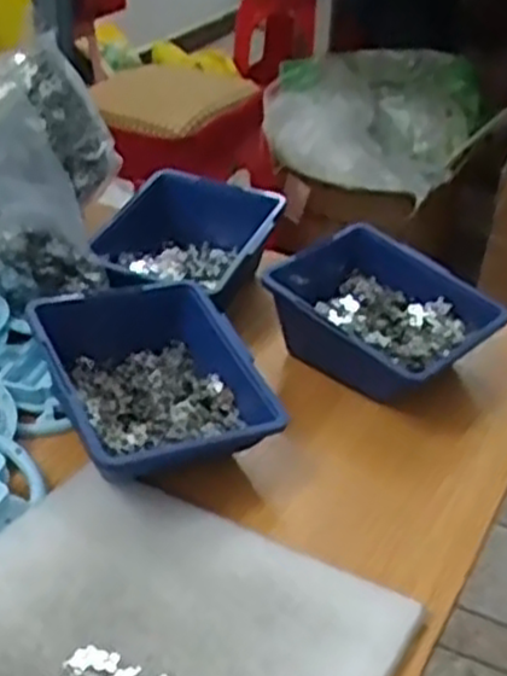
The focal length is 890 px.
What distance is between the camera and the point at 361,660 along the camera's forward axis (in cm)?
42.2

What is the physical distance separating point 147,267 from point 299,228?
1.077m

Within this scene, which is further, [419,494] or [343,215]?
[343,215]

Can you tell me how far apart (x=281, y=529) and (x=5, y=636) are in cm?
18.3

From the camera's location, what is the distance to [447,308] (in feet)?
2.055

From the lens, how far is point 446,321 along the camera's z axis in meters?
0.624

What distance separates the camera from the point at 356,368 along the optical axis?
0.595 metres

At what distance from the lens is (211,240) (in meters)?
0.739

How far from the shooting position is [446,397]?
0.619 meters

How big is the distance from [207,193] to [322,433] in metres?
0.253

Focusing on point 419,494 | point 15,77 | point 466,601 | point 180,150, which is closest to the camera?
point 419,494

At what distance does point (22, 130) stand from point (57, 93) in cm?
4.2

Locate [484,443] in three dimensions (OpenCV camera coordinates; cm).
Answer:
(15.1, 6.9, 58.4)

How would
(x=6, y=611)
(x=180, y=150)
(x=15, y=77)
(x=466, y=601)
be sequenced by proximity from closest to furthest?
(x=6, y=611) < (x=15, y=77) < (x=466, y=601) < (x=180, y=150)

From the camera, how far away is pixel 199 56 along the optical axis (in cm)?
247.4

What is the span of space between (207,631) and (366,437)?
196 mm

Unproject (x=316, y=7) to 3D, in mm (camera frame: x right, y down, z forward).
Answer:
(140, -733, 1997)

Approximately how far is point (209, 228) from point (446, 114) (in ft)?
4.075

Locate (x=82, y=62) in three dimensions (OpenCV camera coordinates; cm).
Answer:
(-42.8, -69.0, 222.2)

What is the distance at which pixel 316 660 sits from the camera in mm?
420

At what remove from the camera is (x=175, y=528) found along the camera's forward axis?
1.601 ft

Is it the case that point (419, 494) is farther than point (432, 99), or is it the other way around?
point (432, 99)

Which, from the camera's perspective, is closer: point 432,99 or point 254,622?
point 254,622
